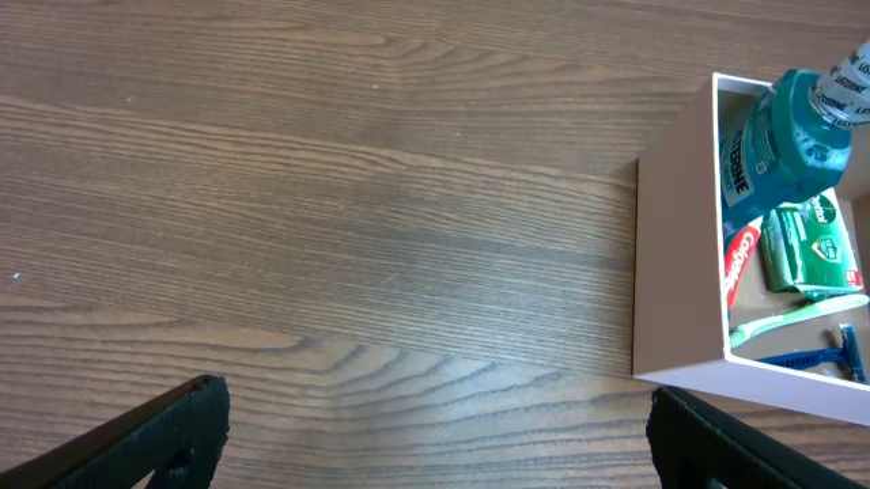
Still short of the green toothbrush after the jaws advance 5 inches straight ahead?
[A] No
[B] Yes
[B] Yes
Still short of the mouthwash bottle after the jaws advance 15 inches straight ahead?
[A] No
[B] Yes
[A] No
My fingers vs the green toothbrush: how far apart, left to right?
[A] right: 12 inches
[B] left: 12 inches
[A] right: 12 inches
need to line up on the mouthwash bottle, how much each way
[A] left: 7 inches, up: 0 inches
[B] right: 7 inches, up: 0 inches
[B] right: 7 inches, up: 0 inches
